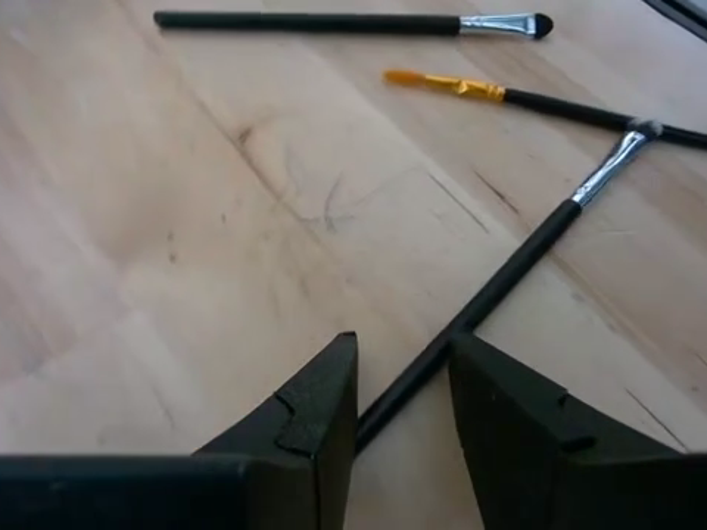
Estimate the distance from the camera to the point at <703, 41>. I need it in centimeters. 17.9 cm.
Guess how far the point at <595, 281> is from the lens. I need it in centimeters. 12.5 cm.
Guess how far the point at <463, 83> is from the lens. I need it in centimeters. 15.4 cm.
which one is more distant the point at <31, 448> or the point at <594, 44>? The point at <594, 44>.
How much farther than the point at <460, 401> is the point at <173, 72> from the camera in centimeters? 5.1 cm.
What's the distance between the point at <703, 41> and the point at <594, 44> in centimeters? 4.7 cm.
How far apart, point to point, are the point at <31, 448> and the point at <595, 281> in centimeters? 13.5 cm.
